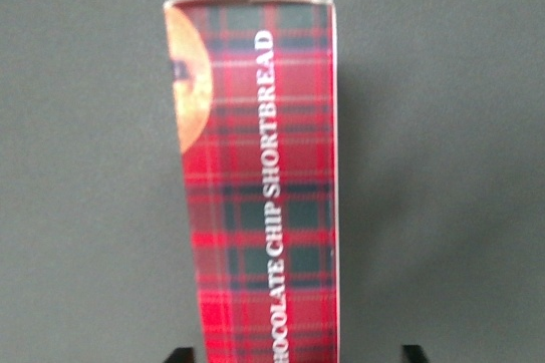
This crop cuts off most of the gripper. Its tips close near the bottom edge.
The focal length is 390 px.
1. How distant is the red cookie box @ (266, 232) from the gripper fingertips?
7.8 cm
